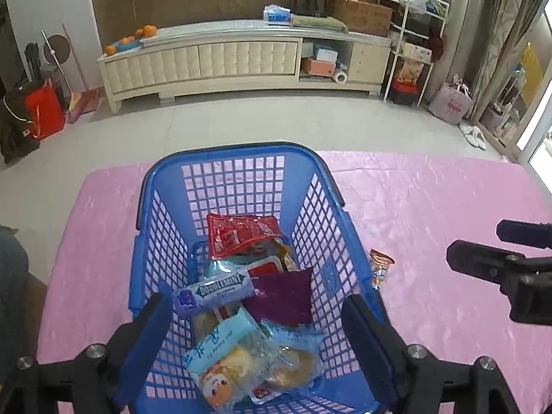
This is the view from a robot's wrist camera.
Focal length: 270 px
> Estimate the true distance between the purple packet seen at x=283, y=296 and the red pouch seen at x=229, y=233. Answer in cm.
About 9.7 cm.
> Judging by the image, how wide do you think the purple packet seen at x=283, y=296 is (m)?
About 0.057 m.
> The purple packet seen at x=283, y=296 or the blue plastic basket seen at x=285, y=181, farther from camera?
The blue plastic basket.
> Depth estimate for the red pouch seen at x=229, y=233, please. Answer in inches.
About 12.0 in.
